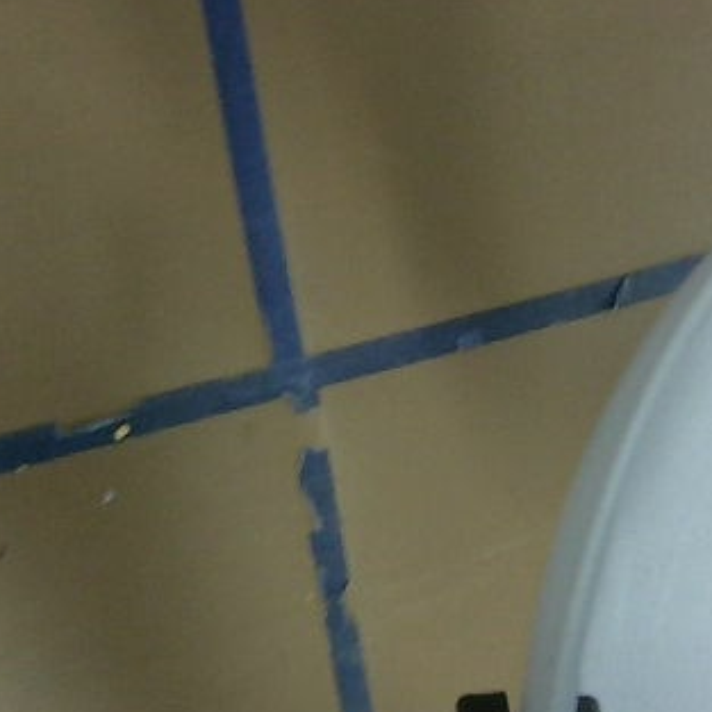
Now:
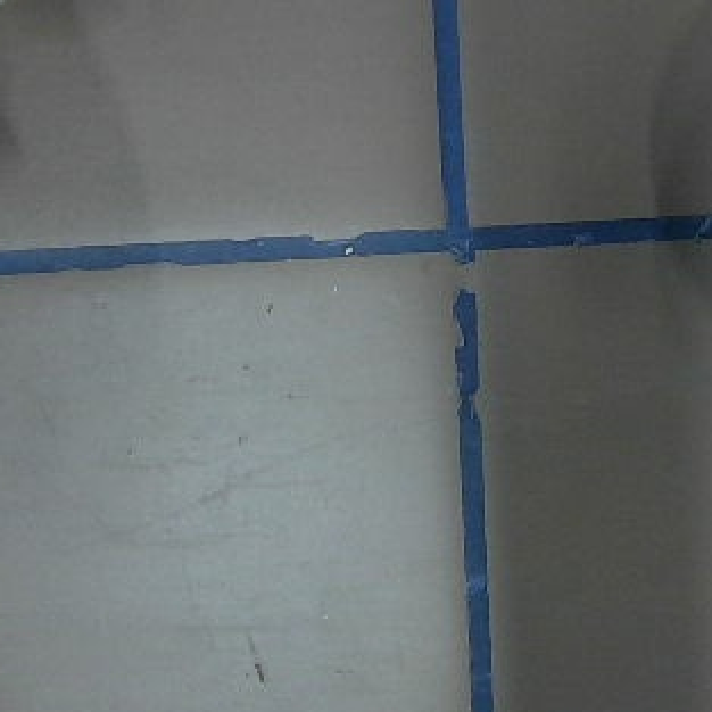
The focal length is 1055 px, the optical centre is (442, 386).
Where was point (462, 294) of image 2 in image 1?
[309, 456]
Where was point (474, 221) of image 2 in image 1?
[312, 346]
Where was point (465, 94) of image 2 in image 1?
[269, 154]
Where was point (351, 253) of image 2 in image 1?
[126, 435]
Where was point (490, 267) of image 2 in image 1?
[344, 407]
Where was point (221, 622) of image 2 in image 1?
out of view
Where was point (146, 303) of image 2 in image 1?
out of view
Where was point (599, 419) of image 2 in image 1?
[517, 575]
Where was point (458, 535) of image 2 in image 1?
out of view
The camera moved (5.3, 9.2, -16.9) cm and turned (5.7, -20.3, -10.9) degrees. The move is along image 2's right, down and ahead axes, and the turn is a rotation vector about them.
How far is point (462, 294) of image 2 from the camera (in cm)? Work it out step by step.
Same point in image 1: (309, 456)
Lens distortion: small
Without the rotation = (309, 456) rotated by (-5.7, 20.3, 10.9) degrees = (665, 574)
Disparity in y = 574 - 294 = 280 px
Pixels from centre = 574 - 386 = 188 px
Depth = (focal length * move down - pixels from centre * move ahead) / disparity = (1055 * 9.2 - 188 * (-16.9)) / 280 = (9706 - (-3177.2)) / 280 = 12883.2 / 280 = 46.0 cm
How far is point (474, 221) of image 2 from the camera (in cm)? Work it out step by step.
Same point in image 1: (312, 346)
Lens distortion: small
Without the rotation = (312, 346) rotated by (-5.7, 20.3, 10.9) degrees = (689, 464)
Disparity in y = 464 - 221 = 243 px
Pixels from centre = 464 - 386 = 78 px
Depth = (focal length * move down - pixels from centre * move ahead) / disparity = (1055 * 9.2 - 78 * (-16.9)) / 243 = (9706 - (-1318.2)) / 243 = 11024.2 / 243 = 45.4 cm
